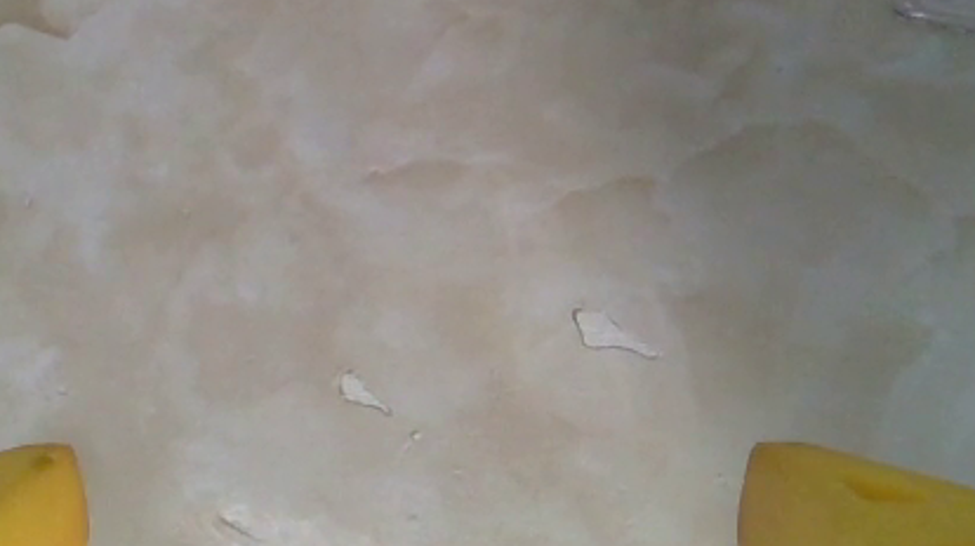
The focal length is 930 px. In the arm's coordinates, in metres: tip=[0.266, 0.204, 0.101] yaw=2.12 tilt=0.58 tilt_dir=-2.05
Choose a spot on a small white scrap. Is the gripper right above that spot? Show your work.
Small white scrap: at (599, 330)
Spot straight below the gripper: (560, 339)
Gap right in the picture: about 0.007 m
Gap up in the picture: about 0.002 m
Picture right, in the arm's axes = (cos(yaw), sin(yaw)) = (cos(2.12), sin(2.12)) = (-0.522, 0.853)
Picture up, in the arm's axes = (-sin(yaw), cos(yaw)) = (-0.853, -0.522)
Move = gap right * picture right + gap up * picture up = 0.007 * (-0.522, 0.853) + 0.002 * (-0.853, -0.522) = (-0.005, 0.005) m
New position = tip + move = (0.266, 0.204) + (-0.005, 0.005) = (0.261, 0.209) m
Distance to move = sqrt((-0.005)^2 + 0.005^2) = 0.007 m
Lined up (within 0.02 m)? 0.007 < 0.02, so yes
